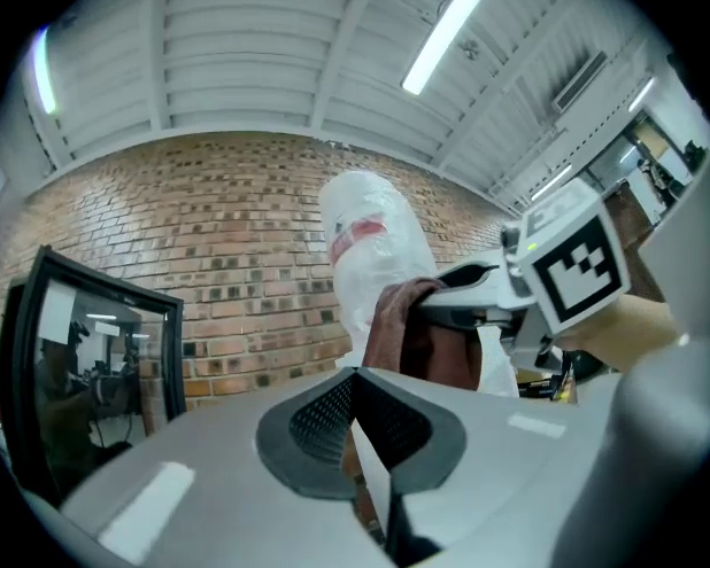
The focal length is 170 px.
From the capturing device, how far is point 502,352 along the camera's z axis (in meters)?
0.28

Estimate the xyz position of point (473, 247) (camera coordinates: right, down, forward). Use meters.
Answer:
(1.022, -0.316, 1.310)

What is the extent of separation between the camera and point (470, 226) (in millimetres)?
1476

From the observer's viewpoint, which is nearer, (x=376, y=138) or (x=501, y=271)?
(x=501, y=271)

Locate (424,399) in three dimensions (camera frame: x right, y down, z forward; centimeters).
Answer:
(3.1, 5.2, 6.6)

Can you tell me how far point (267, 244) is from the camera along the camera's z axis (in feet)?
2.10

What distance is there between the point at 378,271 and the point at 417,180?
1575mm

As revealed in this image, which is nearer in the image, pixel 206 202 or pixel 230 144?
pixel 206 202

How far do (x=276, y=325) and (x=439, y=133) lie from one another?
270.0cm

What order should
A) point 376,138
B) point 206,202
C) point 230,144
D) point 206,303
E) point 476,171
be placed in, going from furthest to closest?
point 476,171
point 376,138
point 230,144
point 206,202
point 206,303

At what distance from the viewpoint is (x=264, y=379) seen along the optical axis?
1.497 ft

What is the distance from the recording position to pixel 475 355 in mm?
154

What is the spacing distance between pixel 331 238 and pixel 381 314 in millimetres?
315

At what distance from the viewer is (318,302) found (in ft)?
2.06

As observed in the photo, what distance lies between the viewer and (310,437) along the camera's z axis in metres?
0.06

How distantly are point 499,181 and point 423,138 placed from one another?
176.9 centimetres

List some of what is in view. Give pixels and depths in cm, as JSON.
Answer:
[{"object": "cloth", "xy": [409, 334], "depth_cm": 17.4}]

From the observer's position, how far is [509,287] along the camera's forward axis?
0.360ft
